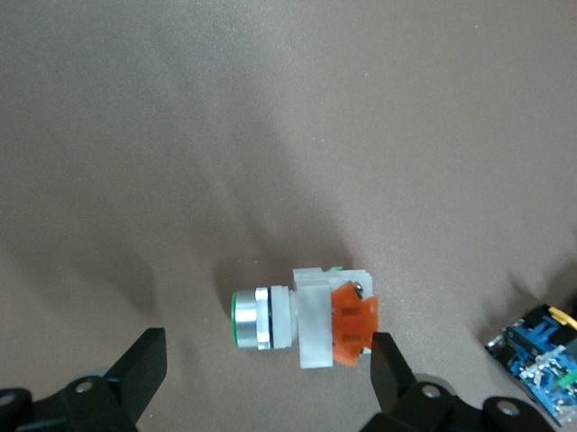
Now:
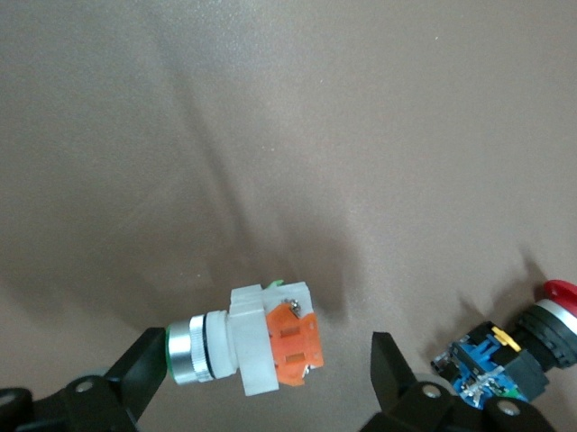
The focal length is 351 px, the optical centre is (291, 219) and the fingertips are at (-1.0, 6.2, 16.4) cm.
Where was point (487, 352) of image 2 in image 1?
[545, 333]
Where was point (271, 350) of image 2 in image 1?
[330, 327]
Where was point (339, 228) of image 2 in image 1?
[388, 213]
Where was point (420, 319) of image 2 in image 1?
[472, 302]
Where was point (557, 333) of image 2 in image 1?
out of view
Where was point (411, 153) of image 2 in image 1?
[456, 138]
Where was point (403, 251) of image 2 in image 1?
[452, 235]
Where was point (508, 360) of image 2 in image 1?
[568, 339]
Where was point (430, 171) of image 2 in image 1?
[475, 155]
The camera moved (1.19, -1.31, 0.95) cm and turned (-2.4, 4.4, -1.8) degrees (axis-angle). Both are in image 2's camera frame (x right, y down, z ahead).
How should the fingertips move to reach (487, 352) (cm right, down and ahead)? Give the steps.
Same point in image 1: (545, 333)
Lens distortion: small
Without the rotation = (545, 333) rotated by (2.4, -4.4, 1.8) degrees = (500, 319)
Disparity in y = 319 - 352 = -33 px
Pixels from centre = 319 - 219 = 100 px
Depth = (focal length * move down - pixels from centre * move ahead) / disparity = (351 * (-1.31) - 100 * 0.95) / (-33) = (-459.81 - 95) / (-33) = -554.81 / (-33) = 16.8 cm
Right of the camera = (x - centre x) * depth / focal length = (487 - 291) * 16.8 / 351 = 9.4 cm
Down from the camera = (y - centre y) * depth / focal length = (352 - 219) * 16.8 / 351 = 6.4 cm
From the fingertips = (right, down, depth) - fingertips = (9.4, 6.4, 16.8) - (-1.0, 6.2, 16.4) = (10.4, 0.2, 0.4) cm
Between the fingers? no
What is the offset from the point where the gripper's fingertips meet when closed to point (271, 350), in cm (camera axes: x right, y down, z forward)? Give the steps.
Same point in image 1: (330, 327)
Lens distortion: small
Without the rotation = (330, 327) rotated by (2.4, -4.4, 1.8) degrees = (299, 311)
Disparity in y = 311 - 350 = -39 px
Pixels from centre = 311 - 219 = 92 px
Depth = (focal length * move down - pixels from centre * move ahead) / disparity = (351 * (-1.31) - 92 * 0.95) / (-39) = (-459.81 - 87.4) / (-39) = -547.21 / (-39) = 14.0 cm
Right of the camera = (x - centre x) * depth / focal length = (271 - 291) * 14.0 / 351 = -0.8 cm
Down from the camera = (y - centre y) * depth / focal length = (350 - 219) * 14.0 / 351 = 5.2 cm
From the fingertips = (right, down, depth) - fingertips = (-0.8, 5.2, 14.0) - (-1.0, 6.2, 16.4) = (0.2, -1.0, -2.4) cm
Between the fingers? maybe
